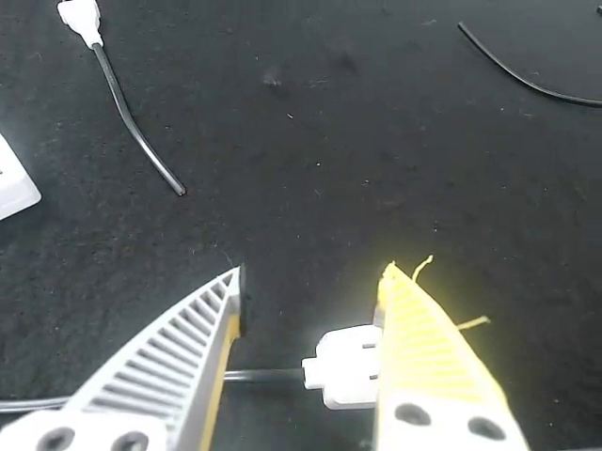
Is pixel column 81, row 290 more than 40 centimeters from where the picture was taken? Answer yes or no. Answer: no
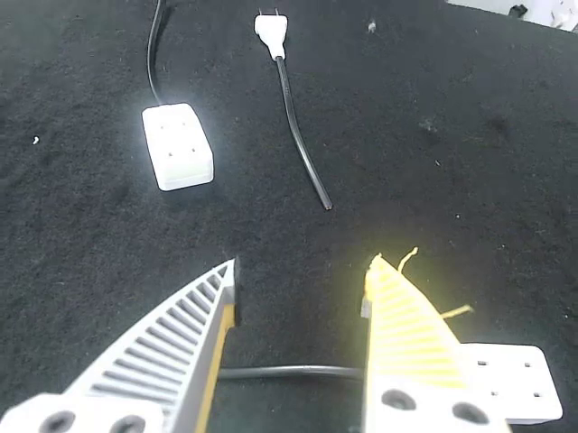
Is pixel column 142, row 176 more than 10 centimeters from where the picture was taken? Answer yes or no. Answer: yes
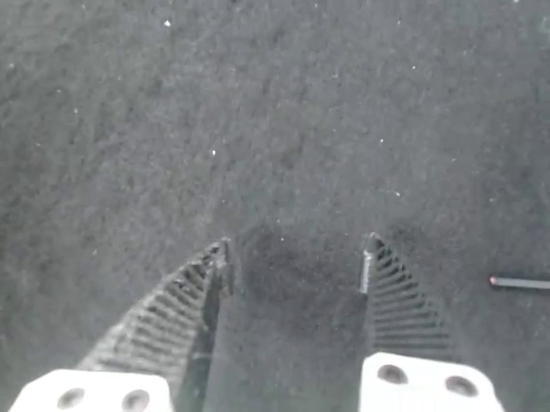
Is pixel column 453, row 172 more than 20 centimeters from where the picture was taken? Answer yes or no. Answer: no
